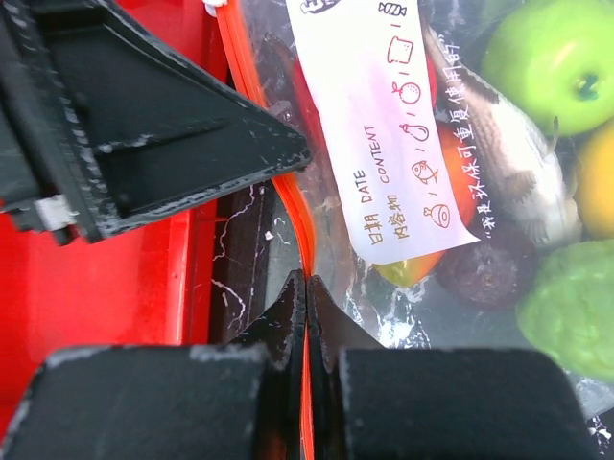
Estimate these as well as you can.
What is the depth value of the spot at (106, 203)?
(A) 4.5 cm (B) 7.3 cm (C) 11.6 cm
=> (C) 11.6 cm
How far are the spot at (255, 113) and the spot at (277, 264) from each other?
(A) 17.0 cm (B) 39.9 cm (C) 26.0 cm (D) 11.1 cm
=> (A) 17.0 cm
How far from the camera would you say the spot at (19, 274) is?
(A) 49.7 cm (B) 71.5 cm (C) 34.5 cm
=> (C) 34.5 cm
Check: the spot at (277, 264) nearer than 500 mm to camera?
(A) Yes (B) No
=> (A) Yes
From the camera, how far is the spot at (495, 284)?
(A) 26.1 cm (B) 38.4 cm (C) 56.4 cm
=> (A) 26.1 cm
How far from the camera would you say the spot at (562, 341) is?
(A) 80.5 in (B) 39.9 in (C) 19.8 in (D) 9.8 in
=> (D) 9.8 in
